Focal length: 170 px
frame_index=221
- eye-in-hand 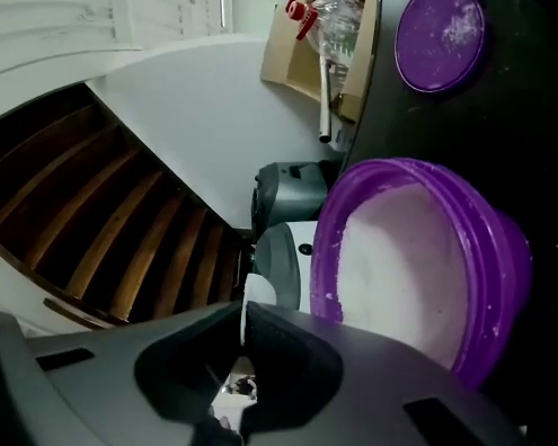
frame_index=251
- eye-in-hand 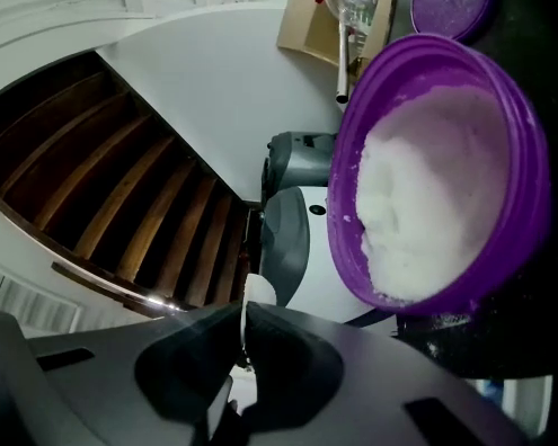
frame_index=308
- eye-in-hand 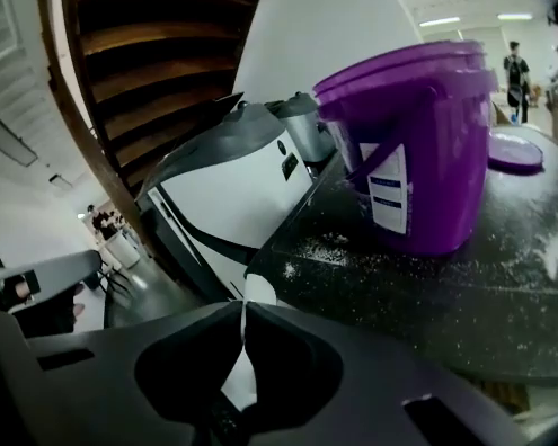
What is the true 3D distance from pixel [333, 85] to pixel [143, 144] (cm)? 150.2 cm
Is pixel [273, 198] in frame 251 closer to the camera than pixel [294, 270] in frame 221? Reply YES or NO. NO
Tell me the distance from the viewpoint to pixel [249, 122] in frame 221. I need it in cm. 114.0 cm
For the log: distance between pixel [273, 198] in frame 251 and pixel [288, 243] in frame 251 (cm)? 21.0 cm
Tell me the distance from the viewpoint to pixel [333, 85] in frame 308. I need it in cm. 10.3 cm
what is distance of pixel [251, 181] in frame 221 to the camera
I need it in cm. 151.5 cm
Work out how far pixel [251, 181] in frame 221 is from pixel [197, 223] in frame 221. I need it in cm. 62.7 cm
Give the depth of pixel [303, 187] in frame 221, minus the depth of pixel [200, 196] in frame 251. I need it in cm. -40.1 cm
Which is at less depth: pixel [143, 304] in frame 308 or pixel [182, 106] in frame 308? Pixel [182, 106] in frame 308
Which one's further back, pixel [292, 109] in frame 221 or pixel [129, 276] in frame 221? Pixel [292, 109] in frame 221
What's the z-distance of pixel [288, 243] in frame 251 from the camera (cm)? 45.3 cm
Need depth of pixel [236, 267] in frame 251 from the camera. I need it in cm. 155.3 cm
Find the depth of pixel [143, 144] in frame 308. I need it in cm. 100.3 cm
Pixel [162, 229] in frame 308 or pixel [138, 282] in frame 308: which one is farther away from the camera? Pixel [138, 282] in frame 308
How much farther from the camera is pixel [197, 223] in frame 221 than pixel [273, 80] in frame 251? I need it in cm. 43.0 cm
